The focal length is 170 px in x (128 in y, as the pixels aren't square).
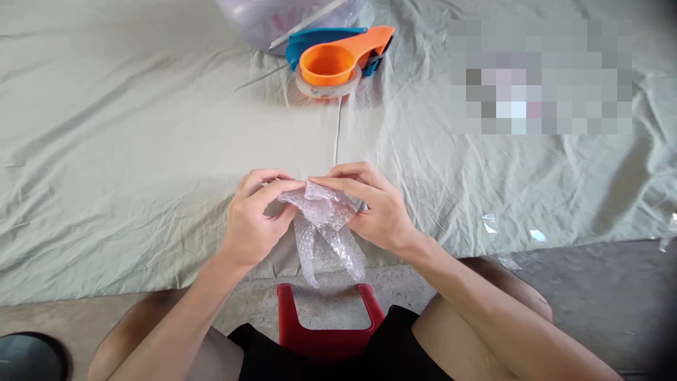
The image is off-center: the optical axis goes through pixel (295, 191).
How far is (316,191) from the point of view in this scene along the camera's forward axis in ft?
0.564

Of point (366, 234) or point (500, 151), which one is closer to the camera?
point (366, 234)

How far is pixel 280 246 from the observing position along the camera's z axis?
0.788 ft

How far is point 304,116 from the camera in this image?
278mm

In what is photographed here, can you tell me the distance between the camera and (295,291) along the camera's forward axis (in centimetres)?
68.6

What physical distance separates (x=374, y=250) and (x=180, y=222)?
0.953ft

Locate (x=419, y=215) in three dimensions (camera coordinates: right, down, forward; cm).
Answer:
(18.6, 4.7, 25.1)

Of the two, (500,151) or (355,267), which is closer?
(355,267)

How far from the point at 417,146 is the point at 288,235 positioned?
27.7 cm

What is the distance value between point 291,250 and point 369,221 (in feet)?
0.422

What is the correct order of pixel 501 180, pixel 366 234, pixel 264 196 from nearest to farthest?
pixel 264 196, pixel 366 234, pixel 501 180

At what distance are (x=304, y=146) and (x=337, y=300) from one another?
81.6cm

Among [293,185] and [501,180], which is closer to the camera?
[293,185]

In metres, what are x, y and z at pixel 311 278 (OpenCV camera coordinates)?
(0.016, 0.127, 0.183)

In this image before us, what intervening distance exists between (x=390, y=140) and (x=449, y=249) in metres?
0.234

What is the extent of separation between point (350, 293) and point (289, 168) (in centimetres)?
77.8

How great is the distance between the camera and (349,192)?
16.8 cm

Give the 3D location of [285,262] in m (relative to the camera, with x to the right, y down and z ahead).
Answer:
(-0.016, 0.133, 0.237)

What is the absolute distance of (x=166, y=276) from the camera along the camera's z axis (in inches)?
9.28

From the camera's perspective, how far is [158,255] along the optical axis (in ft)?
0.794

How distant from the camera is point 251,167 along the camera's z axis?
0.265 metres

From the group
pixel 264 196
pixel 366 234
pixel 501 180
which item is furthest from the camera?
pixel 501 180

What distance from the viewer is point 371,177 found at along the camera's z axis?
0.172 m
